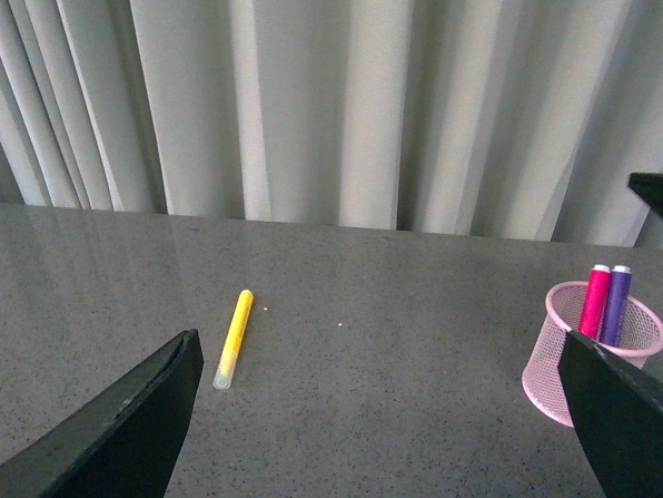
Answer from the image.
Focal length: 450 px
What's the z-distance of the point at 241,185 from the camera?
Approx. 71.0 centimeters.
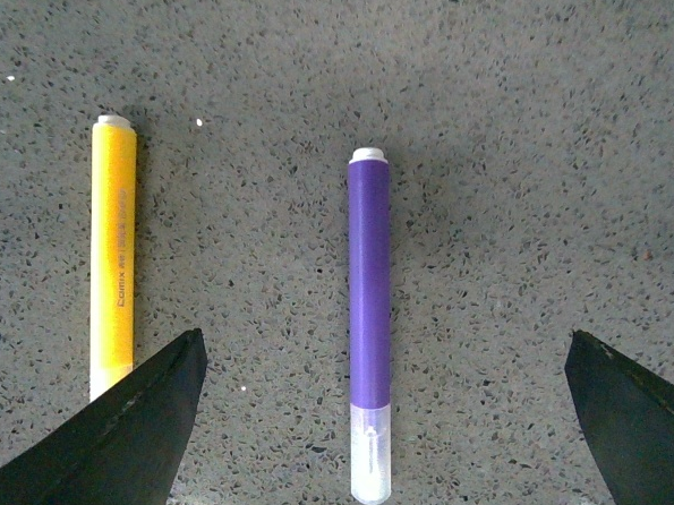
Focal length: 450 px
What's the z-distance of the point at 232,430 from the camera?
Approx. 17.8 centimeters.
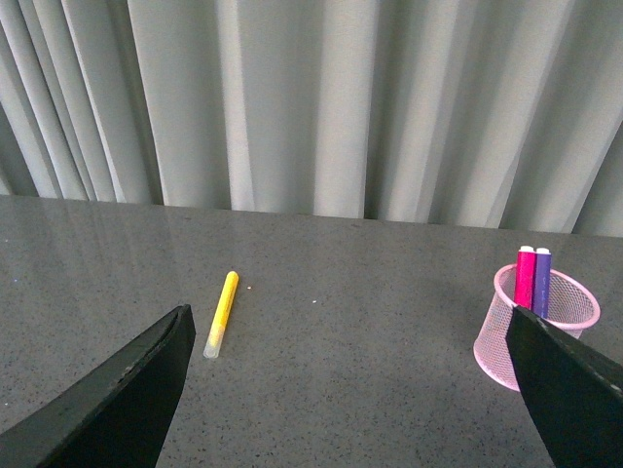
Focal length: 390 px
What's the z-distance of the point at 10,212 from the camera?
Approx. 66.7 centimeters.
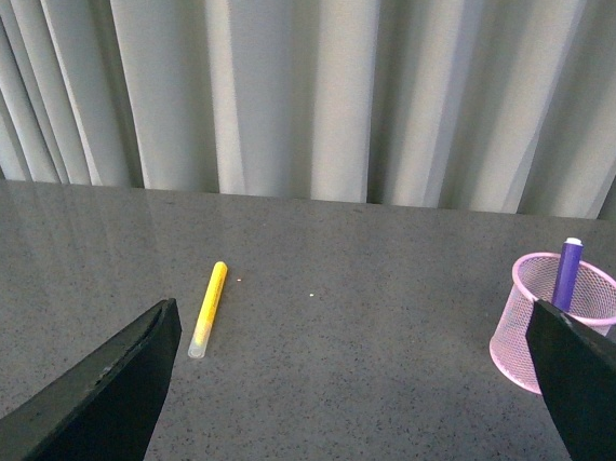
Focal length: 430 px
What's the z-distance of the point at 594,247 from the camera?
Approx. 59.7 centimeters.
